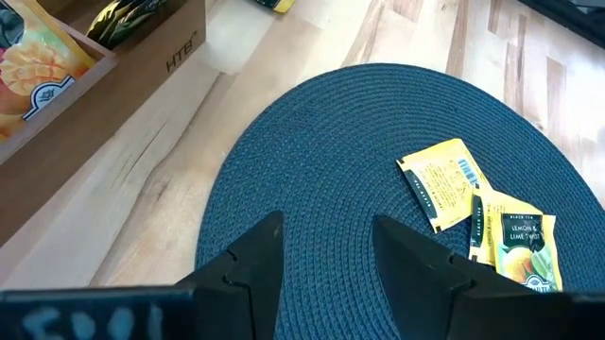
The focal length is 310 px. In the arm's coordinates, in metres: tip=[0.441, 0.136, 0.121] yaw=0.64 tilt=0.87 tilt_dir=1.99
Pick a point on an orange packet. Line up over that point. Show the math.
Orange packet: at (33, 59)
Spot straight below the gripper: (281, 275)
Offset right in the picture ≈ -0.141 m
Offset up in the picture ≈ 0.086 m
Picture right, in the arm's axes = (cos(yaw), sin(yaw)) = (cos(0.64), sin(0.64)) = (0.802, 0.597)
Picture up, in the arm's axes = (-sin(yaw), cos(yaw)) = (-0.597, 0.802)
Move = offset right × picture right + offset up × picture up = -0.141 × (0.802, 0.597) + 0.086 × (-0.597, 0.802) = (-0.164, -0.015) m
Goal = tip + move = (0.441, 0.136) + (-0.164, -0.015) = (0.277, 0.121) m
Distance to move = √((-0.164)² + (-0.015)²) = 0.165 m
Lined up already (within 0.02 m)? 0.165 ≥ 0.02, so no
